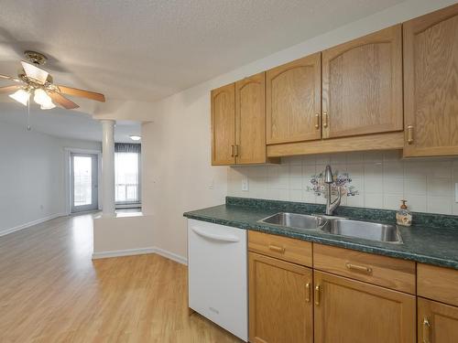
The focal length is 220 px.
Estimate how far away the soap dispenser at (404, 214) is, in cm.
140.1
